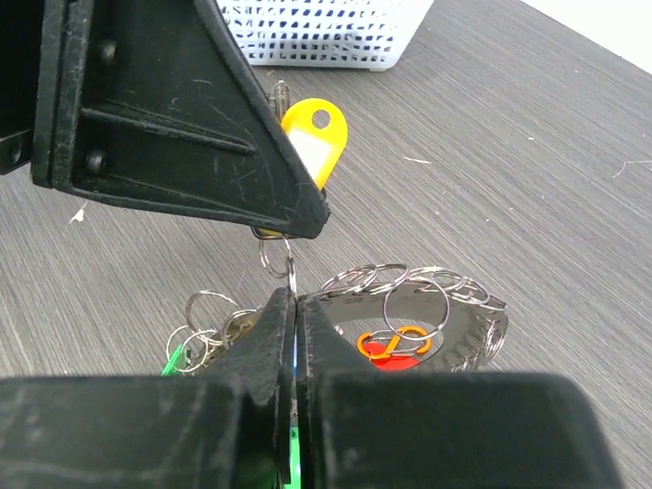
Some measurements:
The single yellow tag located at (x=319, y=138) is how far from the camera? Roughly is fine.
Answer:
6 in
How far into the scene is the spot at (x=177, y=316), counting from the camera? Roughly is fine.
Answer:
12 in
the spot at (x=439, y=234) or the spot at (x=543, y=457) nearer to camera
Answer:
the spot at (x=543, y=457)
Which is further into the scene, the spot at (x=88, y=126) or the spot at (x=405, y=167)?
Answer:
the spot at (x=405, y=167)
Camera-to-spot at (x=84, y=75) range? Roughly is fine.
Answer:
4 in
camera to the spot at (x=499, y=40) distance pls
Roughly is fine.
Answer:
21 in
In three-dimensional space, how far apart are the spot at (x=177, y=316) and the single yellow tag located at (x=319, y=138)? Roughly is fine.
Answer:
8 in
